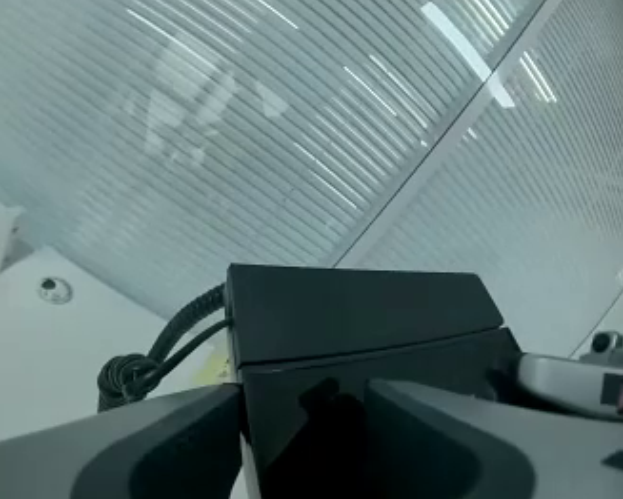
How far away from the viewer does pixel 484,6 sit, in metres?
0.437 m.
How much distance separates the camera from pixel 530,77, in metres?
0.501 m.
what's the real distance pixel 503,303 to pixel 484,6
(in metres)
0.746 m.
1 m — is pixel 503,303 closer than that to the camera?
Yes.
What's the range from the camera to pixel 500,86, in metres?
0.498 m.
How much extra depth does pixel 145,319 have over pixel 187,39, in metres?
0.126 m.
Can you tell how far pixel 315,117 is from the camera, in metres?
0.496 m.
